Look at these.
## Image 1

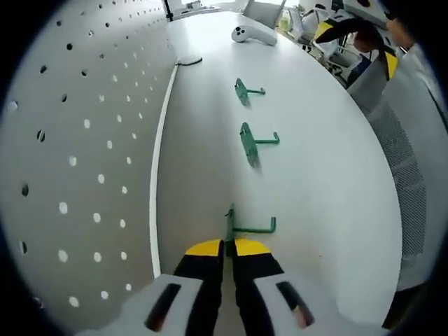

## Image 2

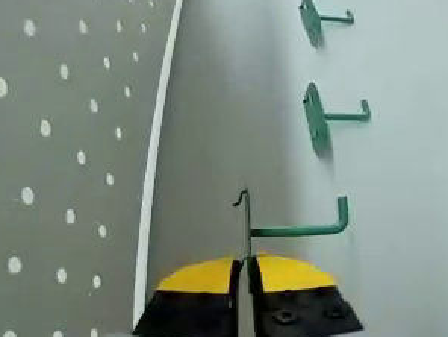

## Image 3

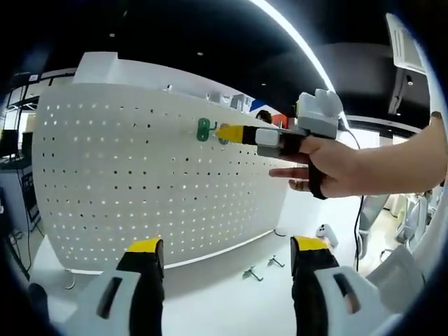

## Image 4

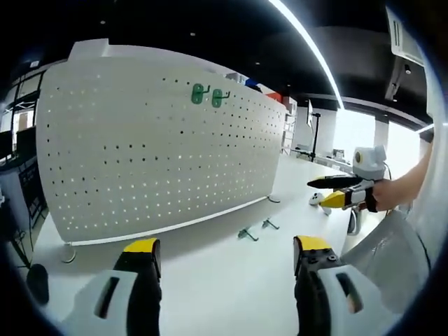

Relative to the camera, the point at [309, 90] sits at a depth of 144.0 inches.
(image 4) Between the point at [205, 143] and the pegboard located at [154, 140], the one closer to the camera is the pegboard located at [154, 140].
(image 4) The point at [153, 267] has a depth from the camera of 2.5 inches.
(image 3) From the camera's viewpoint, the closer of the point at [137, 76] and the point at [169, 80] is the point at [137, 76].
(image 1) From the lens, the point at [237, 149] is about 6.2 inches away.
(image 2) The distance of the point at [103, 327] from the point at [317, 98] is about 6.7 inches.
